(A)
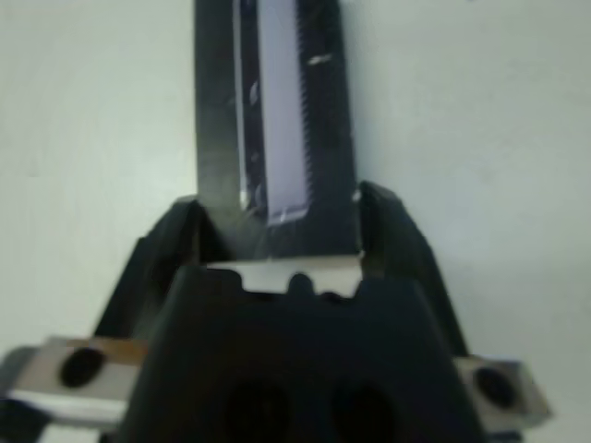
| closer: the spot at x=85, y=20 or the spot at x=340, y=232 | The spot at x=340, y=232 |
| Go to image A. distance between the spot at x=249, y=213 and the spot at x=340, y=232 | 31 millimeters |
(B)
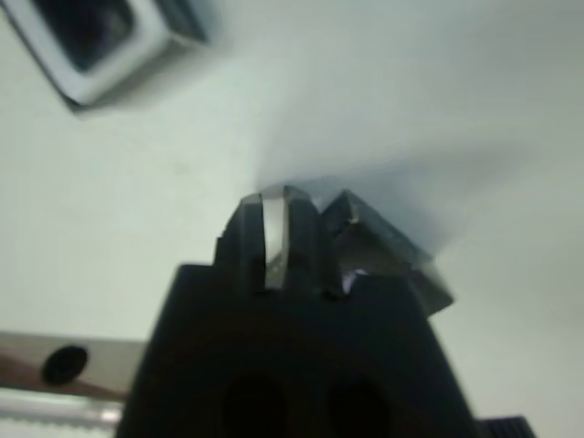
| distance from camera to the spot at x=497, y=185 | 99 millimeters |
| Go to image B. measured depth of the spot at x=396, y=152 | 99 millimeters |
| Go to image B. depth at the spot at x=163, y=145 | 112 millimeters |
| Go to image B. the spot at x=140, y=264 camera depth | 149 millimeters |
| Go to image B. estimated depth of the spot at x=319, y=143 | 102 millimeters |
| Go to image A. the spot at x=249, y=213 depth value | 94 millimeters |
